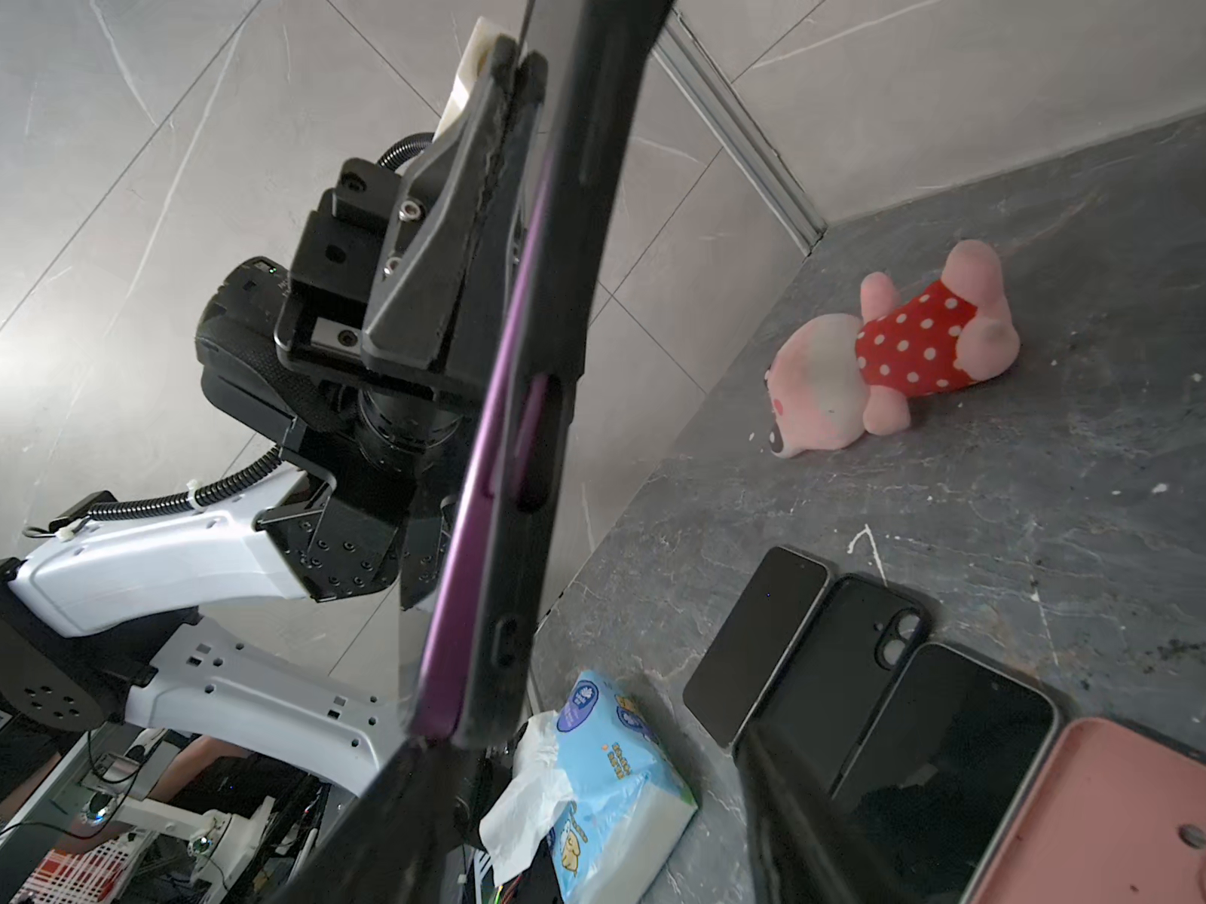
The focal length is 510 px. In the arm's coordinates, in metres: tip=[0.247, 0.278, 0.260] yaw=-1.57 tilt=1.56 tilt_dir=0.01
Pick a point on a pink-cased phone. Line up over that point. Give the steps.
Pink-cased phone: at (1136, 826)
Going straight down, the gripper lands at: (603, 741)
Error right in the picture ≈ 0.060 m
Error up in the picture ≈ 0.056 m, after correcting for the viewing angle (in raw pixels, the point is below the landing spot)
Picture right, in the arm's axes = (cos(yaw), sin(yaw)) = (cos(-1.57), sin(-1.57)) = (0.001, -1.000)
Picture up, in the arm's axes = (-sin(yaw), cos(yaw)) = (1.000, 0.001)
Move = error right · picture right + error up · picture up = 0.060 · (0.001, -1.000) + 0.056 · (1.000, 0.001) = (0.056, -0.060) m
Goal = tip + move = (0.247, 0.278) + (0.056, -0.060) = (0.303, 0.218) m
Distance to move = √(0.056² + (-0.060)²) = 0.082 m
Already lined up (within 0.02 m)? 0.082 ≥ 0.02, so no
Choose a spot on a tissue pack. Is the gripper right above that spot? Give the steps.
Tissue pack: at (613, 836)
Going straight down, the gripper lands at: (603, 741)
Error right in the picture ≈ -0.192 m
Error up in the picture ≈ 0.127 m, after correcting for the viewing angle (in raw pixels, the point is below the landing spot)
Picture right, in the arm's axes = (cos(yaw), sin(yaw)) = (cos(-1.57), sin(-1.57)) = (0.001, -1.000)
Picture up, in the arm's axes = (-sin(yaw), cos(yaw)) = (1.000, 0.001)
Move = error right · picture right + error up · picture up = -0.192 · (0.001, -1.000) + 0.127 · (1.000, 0.001) = (0.127, 0.192) m
Goal = tip + move = (0.247, 0.278) + (0.127, 0.192) = (0.374, 0.470) m
Distance to move = √(0.127² + 0.192²) = 0.230 m
Lined up (within 0.02 m)? 0.230 ≥ 0.02, so no
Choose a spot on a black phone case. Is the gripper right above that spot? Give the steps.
Black phone case: at (819, 707)
Going straight down, the gripper lands at: (603, 741)
Error right in the picture ≈ -0.043 m, after correcting for the viewing angle (in raw pixels, the point is right of the landing spot)
Error up in the picture ≈ 0.160 m
Picture right, in the arm's axes = (cos(yaw), sin(yaw)) = (cos(-1.57), sin(-1.57)) = (0.001, -1.000)
Picture up, in the arm's axes = (-sin(yaw), cos(yaw)) = (1.000, 0.001)
Move = error right · picture right + error up · picture up = -0.043 · (0.001, -1.000) + 0.160 · (1.000, 0.001) = (0.160, 0.043) m
Goal = tip + move = (0.247, 0.278) + (0.160, 0.043) = (0.407, 0.321) m
Distance to move = √(0.160² + 0.043²) = 0.166 m
Lined up (within 0.02 m)? 0.166 ≥ 0.02, so no
